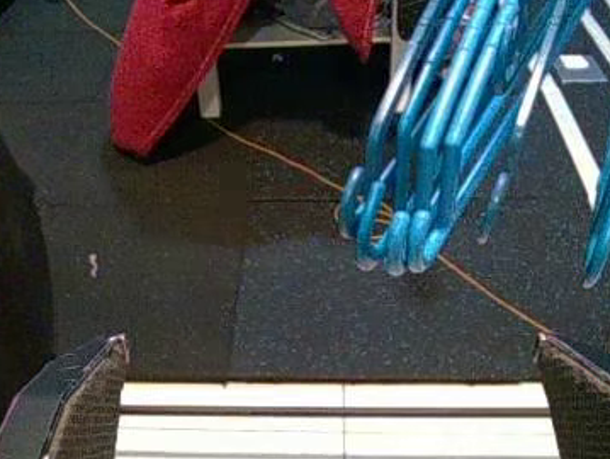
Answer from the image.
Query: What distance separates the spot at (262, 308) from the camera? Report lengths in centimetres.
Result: Maybe 121.9 centimetres.
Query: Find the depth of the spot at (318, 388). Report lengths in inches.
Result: Its depth is about 42.5 inches.
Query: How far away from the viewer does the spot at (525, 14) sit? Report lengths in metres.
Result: The spot at (525, 14) sits about 0.229 metres away.
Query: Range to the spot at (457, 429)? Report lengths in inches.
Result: The depth is 40.2 inches.
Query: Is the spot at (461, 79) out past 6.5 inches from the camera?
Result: Yes
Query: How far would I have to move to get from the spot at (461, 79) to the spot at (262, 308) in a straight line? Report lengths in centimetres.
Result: Somewhere around 103.5 centimetres.
